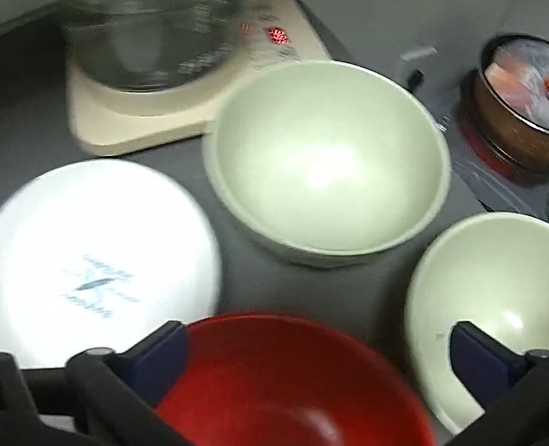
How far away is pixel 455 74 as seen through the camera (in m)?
0.871

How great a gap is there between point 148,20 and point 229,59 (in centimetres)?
8.3

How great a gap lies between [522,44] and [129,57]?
637 millimetres

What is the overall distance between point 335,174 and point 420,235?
80 millimetres

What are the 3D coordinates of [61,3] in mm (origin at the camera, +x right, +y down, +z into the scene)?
(-153, -150, 277)

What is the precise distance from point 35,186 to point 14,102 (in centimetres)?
13.6

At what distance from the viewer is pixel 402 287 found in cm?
32.3

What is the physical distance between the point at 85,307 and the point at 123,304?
27mm

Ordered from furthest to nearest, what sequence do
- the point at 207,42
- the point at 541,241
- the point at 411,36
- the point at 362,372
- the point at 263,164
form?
the point at 411,36 > the point at 263,164 > the point at 207,42 > the point at 541,241 > the point at 362,372

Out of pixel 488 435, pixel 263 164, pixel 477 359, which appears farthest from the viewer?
pixel 263 164

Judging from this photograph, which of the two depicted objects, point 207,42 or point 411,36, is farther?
point 411,36

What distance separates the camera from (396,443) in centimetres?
21.4

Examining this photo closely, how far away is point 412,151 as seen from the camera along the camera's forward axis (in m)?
0.308

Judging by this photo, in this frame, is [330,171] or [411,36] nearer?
[330,171]

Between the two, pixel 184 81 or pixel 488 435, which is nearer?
pixel 488 435

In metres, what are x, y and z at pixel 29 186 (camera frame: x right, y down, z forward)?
(-0.176, -0.025, 0.303)

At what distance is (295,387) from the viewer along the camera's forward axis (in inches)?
9.70

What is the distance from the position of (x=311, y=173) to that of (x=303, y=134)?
0.099ft

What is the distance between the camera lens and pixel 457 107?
72.2 centimetres

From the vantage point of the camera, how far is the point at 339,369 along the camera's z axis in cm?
23.0

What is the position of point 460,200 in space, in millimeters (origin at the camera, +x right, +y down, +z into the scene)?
(151, -18, 360)

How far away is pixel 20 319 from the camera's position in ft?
0.911

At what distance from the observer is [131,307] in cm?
29.5
